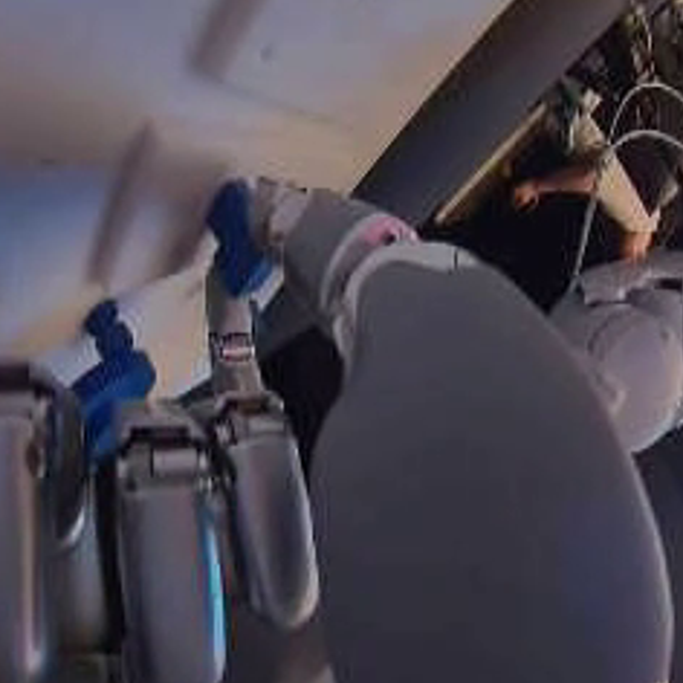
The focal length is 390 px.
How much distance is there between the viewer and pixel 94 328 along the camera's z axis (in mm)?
123

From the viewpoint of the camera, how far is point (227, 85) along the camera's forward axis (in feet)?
0.292

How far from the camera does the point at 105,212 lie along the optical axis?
9.2 centimetres

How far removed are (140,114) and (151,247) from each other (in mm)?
44

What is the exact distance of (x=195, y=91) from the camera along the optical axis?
85mm

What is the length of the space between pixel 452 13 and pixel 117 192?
132 millimetres

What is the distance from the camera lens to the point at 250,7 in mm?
74

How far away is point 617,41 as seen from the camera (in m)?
0.529

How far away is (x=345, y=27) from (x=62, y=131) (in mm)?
78

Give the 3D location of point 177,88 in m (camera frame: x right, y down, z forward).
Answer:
(-0.038, -0.048, 0.080)

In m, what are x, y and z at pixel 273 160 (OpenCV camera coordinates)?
(-0.023, -0.051, 0.131)

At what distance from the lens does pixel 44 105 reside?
5.7 cm

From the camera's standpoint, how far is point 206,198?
120 millimetres

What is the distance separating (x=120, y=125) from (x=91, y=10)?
27mm

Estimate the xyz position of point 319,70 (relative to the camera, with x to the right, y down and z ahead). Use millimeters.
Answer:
(-6, -66, 108)

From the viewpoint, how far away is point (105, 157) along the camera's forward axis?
0.079 meters

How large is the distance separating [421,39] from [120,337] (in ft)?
0.470

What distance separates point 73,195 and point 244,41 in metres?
0.051
